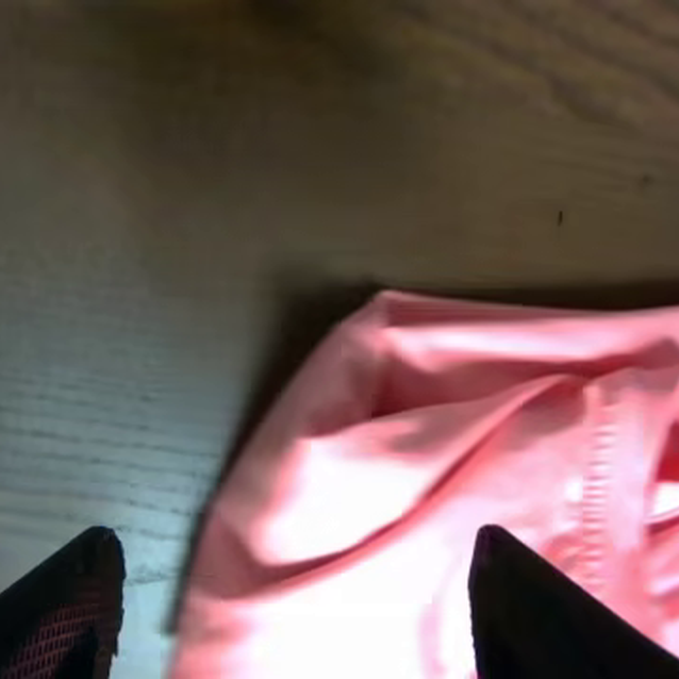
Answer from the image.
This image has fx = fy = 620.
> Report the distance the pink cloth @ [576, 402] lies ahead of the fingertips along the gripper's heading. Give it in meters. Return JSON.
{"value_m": 0.100}
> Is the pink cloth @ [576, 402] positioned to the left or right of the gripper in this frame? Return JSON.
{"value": "right"}
